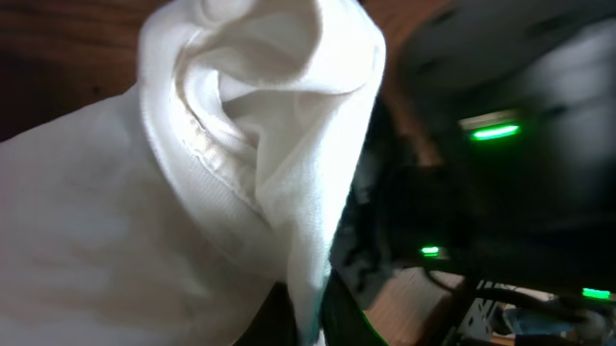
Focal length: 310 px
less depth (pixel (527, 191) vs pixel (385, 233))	pixel (527, 191)
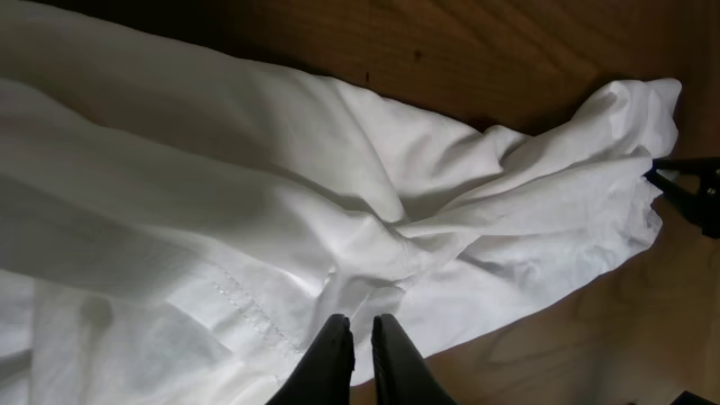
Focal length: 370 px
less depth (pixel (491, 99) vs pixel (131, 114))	pixel (131, 114)
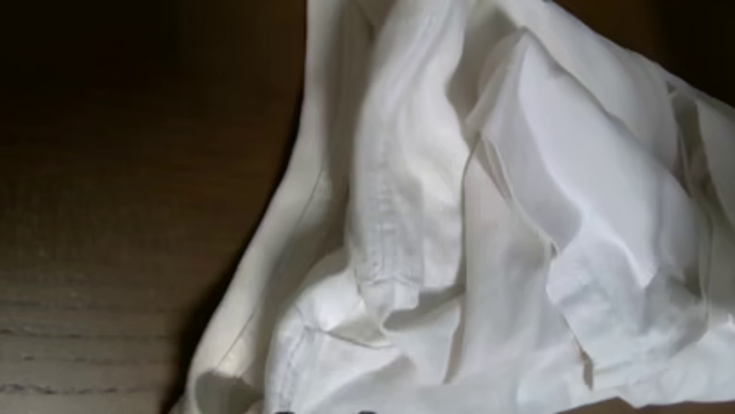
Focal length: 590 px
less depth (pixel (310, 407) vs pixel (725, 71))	pixel (310, 407)
